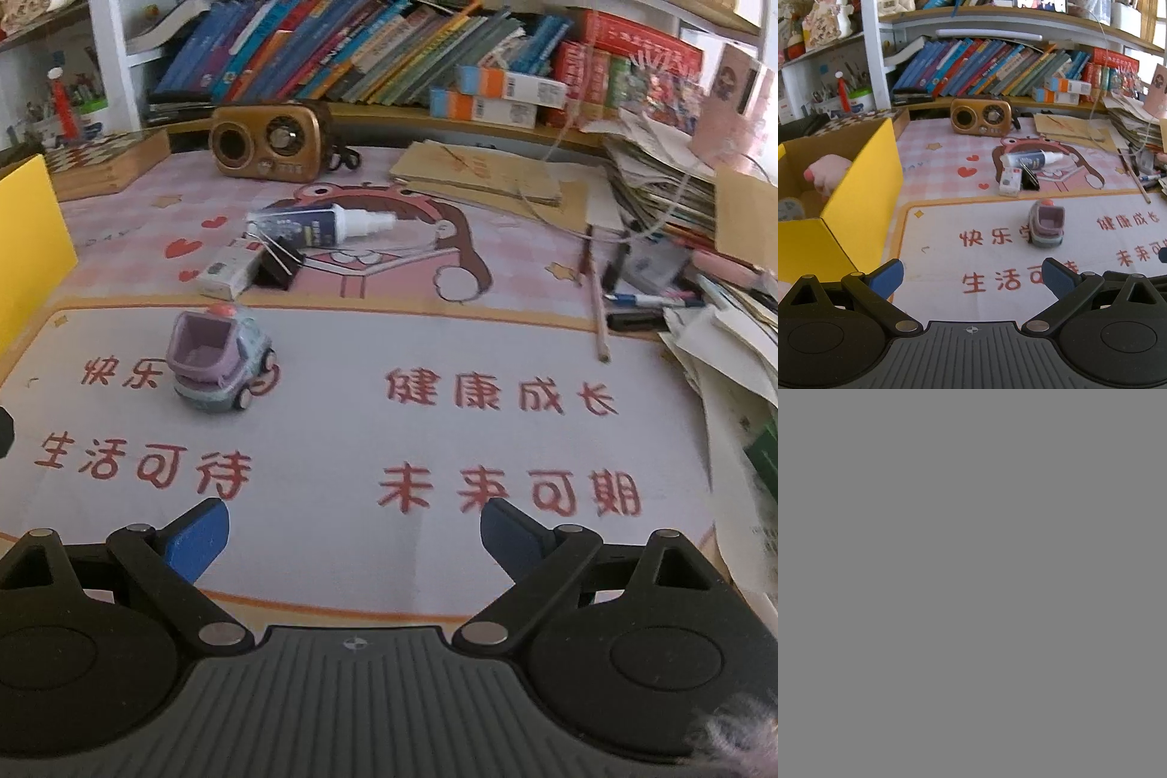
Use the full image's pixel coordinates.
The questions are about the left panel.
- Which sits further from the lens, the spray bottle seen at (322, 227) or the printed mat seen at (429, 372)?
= spray bottle
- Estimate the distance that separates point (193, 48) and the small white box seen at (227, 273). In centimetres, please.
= 52.0
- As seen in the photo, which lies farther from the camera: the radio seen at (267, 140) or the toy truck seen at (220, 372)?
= radio
